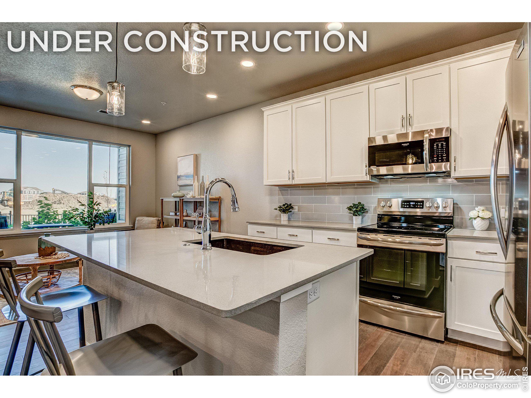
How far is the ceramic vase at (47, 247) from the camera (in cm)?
356.2
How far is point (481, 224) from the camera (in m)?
2.457
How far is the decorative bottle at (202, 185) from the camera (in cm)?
522.7
